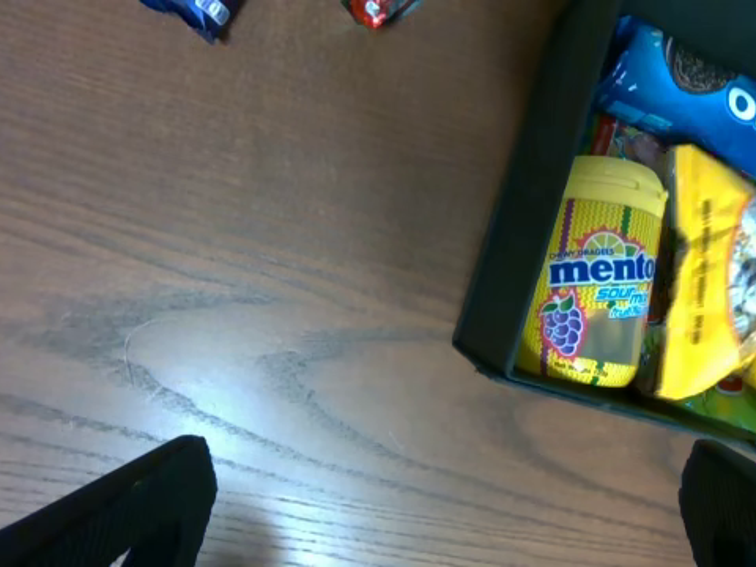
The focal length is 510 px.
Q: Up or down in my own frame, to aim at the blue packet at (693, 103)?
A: up
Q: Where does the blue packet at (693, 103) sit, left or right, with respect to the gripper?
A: right
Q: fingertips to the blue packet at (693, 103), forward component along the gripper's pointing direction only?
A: roughly 17.9 cm
